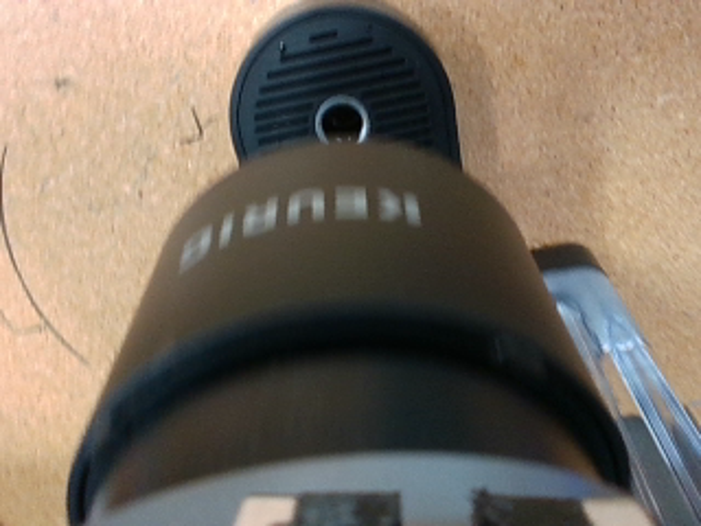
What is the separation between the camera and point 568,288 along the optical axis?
0.404m

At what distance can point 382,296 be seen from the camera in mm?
119

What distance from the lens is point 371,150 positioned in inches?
6.80

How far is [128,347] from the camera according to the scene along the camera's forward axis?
139 millimetres

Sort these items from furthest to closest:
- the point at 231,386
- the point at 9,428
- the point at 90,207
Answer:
the point at 9,428, the point at 90,207, the point at 231,386

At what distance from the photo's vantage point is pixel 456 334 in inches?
4.65

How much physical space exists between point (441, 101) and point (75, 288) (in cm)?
26.2

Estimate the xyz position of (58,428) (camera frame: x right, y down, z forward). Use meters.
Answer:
(-0.224, 0.123, 0.498)

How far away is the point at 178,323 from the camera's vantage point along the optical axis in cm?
12.7

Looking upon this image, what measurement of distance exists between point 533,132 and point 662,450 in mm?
185

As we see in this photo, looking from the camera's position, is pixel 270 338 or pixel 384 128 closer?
pixel 270 338

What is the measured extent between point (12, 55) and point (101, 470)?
0.308 m

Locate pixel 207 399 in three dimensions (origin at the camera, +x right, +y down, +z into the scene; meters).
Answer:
(-0.027, 0.024, 0.115)

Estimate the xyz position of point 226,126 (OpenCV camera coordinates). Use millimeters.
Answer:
(-77, -77, 383)

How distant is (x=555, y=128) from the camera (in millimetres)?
390

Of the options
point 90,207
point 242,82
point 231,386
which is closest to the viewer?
point 231,386

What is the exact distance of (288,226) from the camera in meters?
0.142

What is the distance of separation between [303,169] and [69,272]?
1.044ft

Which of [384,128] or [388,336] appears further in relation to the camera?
[384,128]

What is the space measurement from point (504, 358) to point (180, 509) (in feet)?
0.196

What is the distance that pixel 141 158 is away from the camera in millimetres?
391

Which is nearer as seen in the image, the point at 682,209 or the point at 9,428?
the point at 682,209

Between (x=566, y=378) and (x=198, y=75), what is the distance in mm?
301
